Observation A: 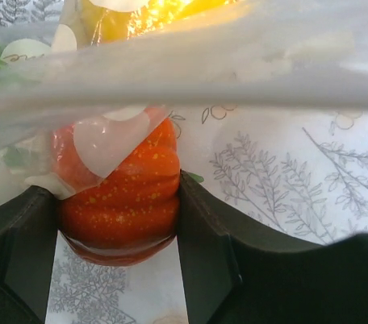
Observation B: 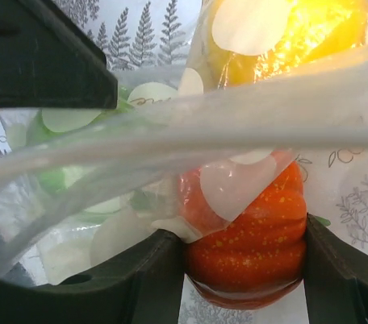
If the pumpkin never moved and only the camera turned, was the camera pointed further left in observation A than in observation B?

no

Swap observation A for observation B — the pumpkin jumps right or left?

right

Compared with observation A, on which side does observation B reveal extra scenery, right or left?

left

